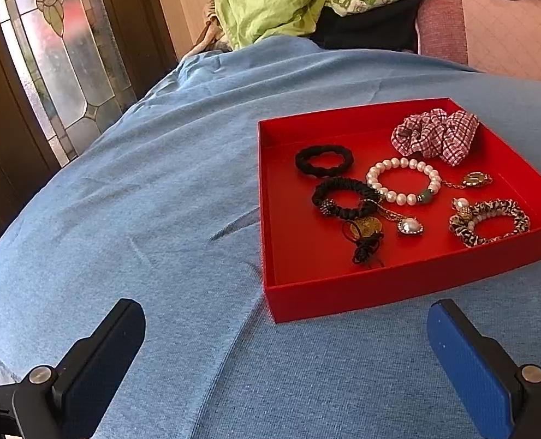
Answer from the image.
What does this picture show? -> It shows an open red box of hair accessories and jewelry on a blue cloth, seen between two gripper fingers.
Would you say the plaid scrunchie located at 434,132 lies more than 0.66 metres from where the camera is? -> Nope.
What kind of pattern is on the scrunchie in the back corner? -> It has a checked, plaid-like pattern.
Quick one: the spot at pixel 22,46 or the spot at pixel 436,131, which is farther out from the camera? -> spot at pixel 22,46
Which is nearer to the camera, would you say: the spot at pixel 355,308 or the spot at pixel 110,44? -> spot at pixel 355,308
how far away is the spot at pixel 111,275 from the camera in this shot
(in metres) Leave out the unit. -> 0.273
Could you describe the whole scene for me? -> A shallow red box holding hair ties, bracelets and small trinkets sits on a surface covered with blue fabric. Two gripper fingers reach in from the lower corners of the view. Behind it are a decorative glass panel in a dark frame on the left and some green and black cloth at the top.
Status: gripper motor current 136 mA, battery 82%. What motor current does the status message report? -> The gripper motor current is 136 mA.
